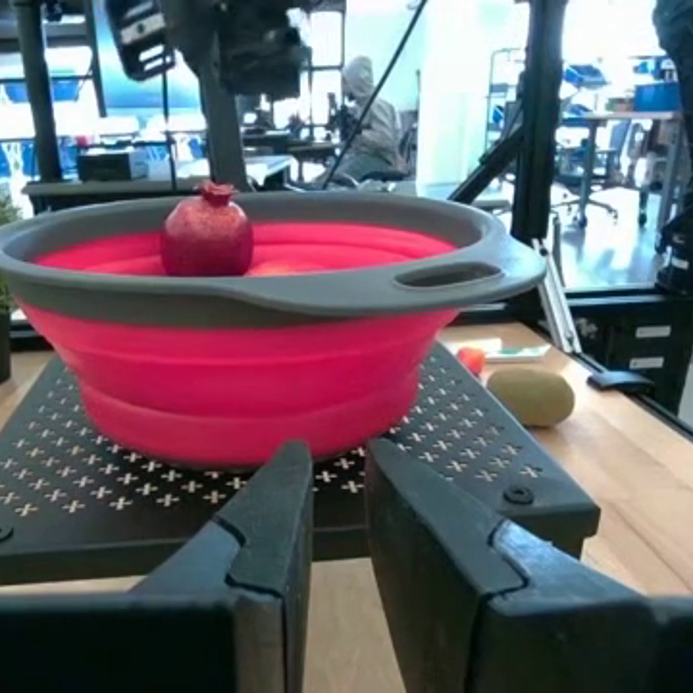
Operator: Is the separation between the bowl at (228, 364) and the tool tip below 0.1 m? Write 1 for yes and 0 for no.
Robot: 1
